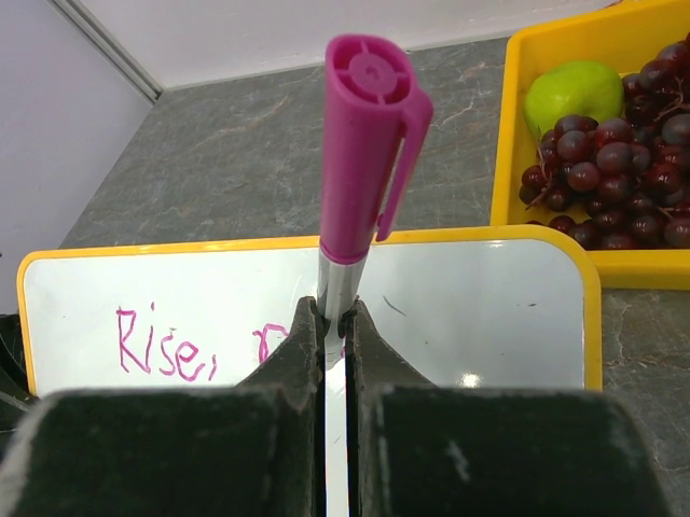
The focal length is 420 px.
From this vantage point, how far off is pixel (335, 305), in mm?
114 mm, roughly.
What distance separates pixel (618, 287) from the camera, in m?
Approximately 0.29 m.
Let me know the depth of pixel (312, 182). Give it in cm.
Depth: 50 cm.
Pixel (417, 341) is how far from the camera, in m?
0.19 m, roughly.
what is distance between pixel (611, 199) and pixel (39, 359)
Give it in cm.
About 41 cm.
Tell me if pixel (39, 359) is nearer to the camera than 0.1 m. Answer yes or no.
No
